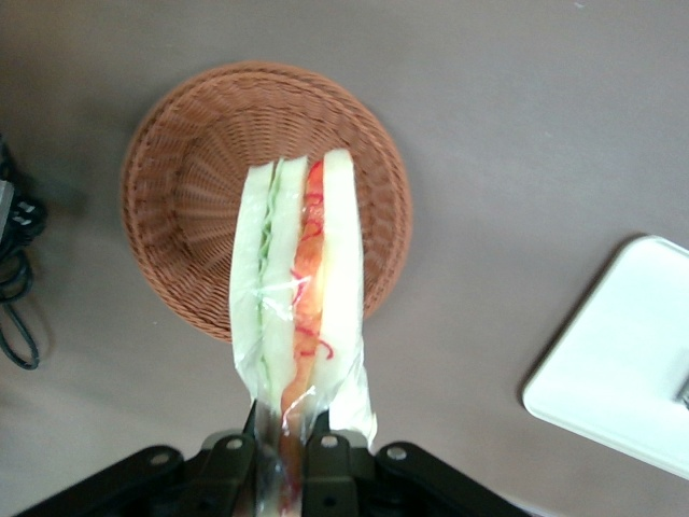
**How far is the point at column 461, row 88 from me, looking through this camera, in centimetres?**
It's roughly 42.8 cm from the lens.

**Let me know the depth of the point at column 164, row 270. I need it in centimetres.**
The point at column 164, row 270 sits about 45.5 cm away.

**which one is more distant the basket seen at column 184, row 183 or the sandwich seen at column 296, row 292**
My answer is the basket.

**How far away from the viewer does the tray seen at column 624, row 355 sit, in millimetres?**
525 mm or so.

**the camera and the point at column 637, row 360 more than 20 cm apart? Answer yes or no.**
yes

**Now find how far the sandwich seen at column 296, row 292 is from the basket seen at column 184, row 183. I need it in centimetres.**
Straight line: 36.2 cm.

